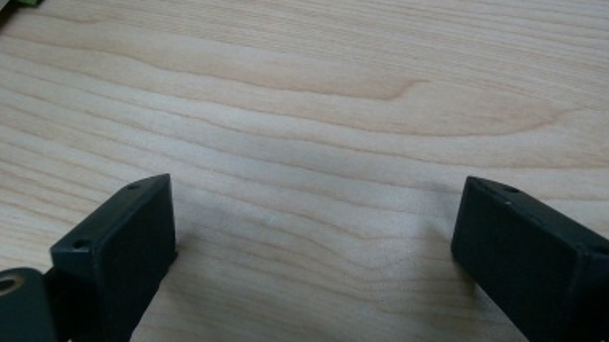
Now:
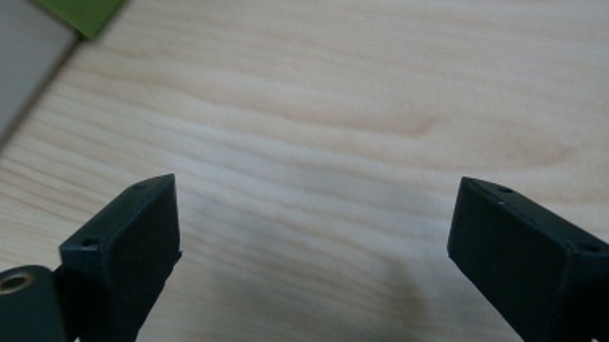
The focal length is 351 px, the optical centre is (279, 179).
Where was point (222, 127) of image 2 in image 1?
[174, 95]
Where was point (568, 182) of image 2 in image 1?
[559, 146]
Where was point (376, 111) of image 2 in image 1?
[348, 75]
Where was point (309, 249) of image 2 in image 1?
[269, 227]
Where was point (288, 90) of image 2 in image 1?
[250, 55]
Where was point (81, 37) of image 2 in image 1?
[19, 2]
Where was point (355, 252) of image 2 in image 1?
[322, 229]
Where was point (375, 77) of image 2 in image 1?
[346, 39]
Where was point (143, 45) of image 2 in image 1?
[89, 10]
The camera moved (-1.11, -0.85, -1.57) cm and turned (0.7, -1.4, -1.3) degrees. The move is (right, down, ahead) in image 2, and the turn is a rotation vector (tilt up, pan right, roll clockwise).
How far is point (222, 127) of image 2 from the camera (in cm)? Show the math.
Match in image 1: (174, 95)
Lens distortion: small
Without the rotation = (174, 95) rotated by (-0.7, 1.4, 1.3) degrees = (185, 98)
Shift in x = 185 - 222 = -37 px
Pixels from centre = 185 - 279 = -94 px
Depth = (focal length · move right - pixels from centre · move ahead) / shift = (351 · (-1.11) - (-94) · (-1.57)) / (-37) = (-389.61 - 147.58) / (-37) = -537.19 / (-37) = 14.5 cm
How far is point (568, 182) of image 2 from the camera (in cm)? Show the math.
Match in image 1: (559, 146)
Lens distortion: small
Without the rotation = (559, 146) rotated by (-0.7, 1.4, 1.3) degrees = (574, 156)
Shift in y = 156 - 182 = -26 px
Pixels from centre = 156 - 179 = -23 px
Depth = (focal length · move down - pixels from centre · move ahead) / shift = (351 · (-0.85) - (-23) · (-1.57)) / (-26) = (-298.35 - 36.11) / (-26) = -334.46 / (-26) = 12.9 cm
